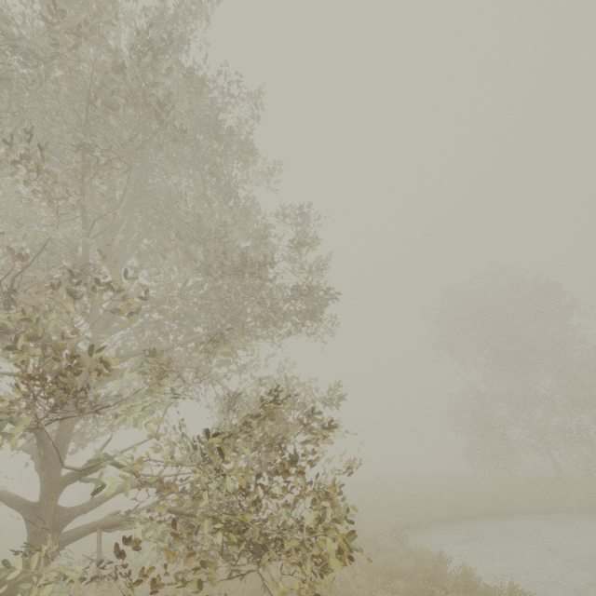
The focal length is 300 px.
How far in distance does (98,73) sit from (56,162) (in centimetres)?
333

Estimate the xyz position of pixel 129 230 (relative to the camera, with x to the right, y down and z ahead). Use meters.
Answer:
(-4.54, -1.82, 8.05)

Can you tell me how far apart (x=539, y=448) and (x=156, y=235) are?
93.2 feet

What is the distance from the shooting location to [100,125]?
6.55m

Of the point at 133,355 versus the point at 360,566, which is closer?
the point at 133,355

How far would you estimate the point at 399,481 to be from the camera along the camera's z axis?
28781mm

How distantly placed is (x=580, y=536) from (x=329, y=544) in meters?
15.7

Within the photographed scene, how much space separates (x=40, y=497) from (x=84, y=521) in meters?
19.7

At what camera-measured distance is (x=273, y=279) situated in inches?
301

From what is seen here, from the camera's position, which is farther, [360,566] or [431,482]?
[431,482]

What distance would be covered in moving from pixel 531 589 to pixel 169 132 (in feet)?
49.4

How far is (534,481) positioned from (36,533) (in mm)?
28909

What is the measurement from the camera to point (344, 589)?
307 inches

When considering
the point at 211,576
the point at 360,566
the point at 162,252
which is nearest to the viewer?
the point at 211,576

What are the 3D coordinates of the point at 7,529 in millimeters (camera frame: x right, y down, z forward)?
(-18252, 14561, 18750)

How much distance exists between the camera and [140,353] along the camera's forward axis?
7070mm

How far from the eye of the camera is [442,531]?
554 inches

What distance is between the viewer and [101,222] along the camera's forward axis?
28.7ft

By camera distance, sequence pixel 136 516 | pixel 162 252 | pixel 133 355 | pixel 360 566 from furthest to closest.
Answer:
pixel 360 566
pixel 162 252
pixel 133 355
pixel 136 516

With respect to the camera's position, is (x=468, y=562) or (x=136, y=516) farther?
(x=468, y=562)

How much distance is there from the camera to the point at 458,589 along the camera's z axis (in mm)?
7828

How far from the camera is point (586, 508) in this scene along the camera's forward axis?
16000 mm
